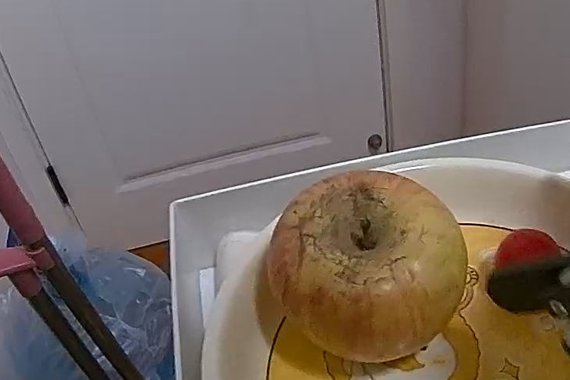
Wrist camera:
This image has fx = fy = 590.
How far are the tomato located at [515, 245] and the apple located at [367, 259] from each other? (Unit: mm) 80
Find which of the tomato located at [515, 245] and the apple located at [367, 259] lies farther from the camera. tomato
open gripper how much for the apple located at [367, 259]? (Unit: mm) 67
